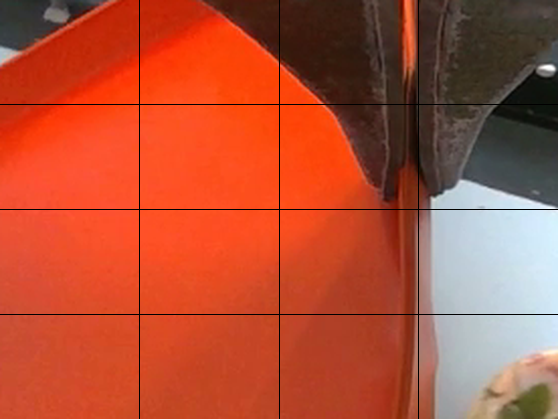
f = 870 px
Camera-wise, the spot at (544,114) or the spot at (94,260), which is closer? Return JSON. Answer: {"value": "spot at (94,260)"}
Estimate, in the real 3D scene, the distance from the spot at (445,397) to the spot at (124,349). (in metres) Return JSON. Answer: {"value_m": 0.085}
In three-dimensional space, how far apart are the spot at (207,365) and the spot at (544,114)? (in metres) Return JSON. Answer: {"value_m": 0.147}
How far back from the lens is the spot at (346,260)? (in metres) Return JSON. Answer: {"value_m": 0.150}
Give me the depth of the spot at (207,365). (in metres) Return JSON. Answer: {"value_m": 0.158}
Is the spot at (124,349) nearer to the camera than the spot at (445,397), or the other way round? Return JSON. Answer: {"value": "spot at (124,349)"}
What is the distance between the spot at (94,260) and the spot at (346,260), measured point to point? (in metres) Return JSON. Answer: {"value_m": 0.076}
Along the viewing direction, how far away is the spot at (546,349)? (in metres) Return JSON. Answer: {"value_m": 0.213}
